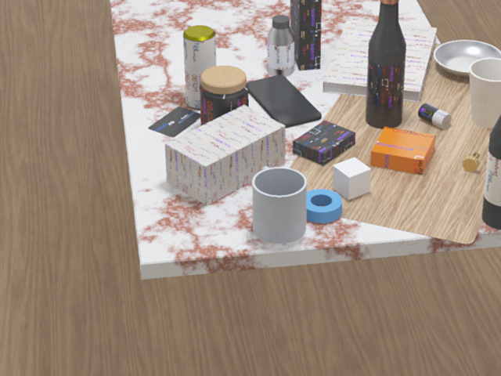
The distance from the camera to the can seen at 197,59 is 217 centimeters.
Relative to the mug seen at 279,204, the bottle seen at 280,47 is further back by 42 centimeters.
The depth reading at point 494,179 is 189 centimeters.
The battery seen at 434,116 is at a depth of 216 centimeters.
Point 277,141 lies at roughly 204 centimeters from the camera.
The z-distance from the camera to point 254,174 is 204 centimeters.
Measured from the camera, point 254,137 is 201 centimeters away.
